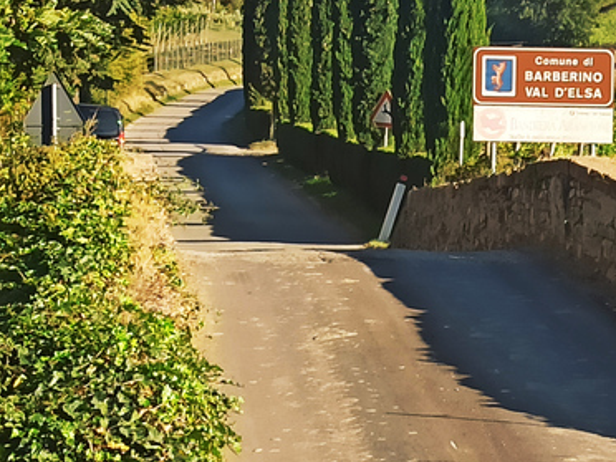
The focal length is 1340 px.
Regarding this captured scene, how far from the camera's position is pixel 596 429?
9.91 meters

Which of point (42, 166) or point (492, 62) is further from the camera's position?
point (492, 62)

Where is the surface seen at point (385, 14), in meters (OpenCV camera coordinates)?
(2.23, -6.29, 38.76)

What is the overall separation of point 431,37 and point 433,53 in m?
0.43

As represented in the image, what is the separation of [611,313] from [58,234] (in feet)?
20.8

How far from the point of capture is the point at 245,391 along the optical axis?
10.9 m

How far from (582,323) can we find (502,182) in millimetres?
7380

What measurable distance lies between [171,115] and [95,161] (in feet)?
183

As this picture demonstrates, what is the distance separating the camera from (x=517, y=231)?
62.6 feet

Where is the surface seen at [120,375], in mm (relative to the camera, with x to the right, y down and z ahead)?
(-869, 668, 6336)

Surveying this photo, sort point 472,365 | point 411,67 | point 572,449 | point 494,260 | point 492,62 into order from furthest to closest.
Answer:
1. point 411,67
2. point 492,62
3. point 494,260
4. point 472,365
5. point 572,449

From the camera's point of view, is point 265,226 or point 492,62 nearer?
point 492,62

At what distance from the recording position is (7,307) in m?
7.44

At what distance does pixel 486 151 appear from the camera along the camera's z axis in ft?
81.7

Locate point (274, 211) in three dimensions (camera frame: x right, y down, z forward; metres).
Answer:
(-0.90, -0.53, 35.92)

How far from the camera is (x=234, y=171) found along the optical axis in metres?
45.5

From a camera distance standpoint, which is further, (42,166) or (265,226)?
(265,226)

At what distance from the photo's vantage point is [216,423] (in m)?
6.62

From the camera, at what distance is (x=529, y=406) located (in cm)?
1050

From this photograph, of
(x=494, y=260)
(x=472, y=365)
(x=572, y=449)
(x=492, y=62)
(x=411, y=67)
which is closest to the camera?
(x=572, y=449)

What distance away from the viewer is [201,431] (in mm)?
6398

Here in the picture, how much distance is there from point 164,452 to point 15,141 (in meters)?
9.87

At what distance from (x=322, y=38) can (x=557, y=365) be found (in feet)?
111
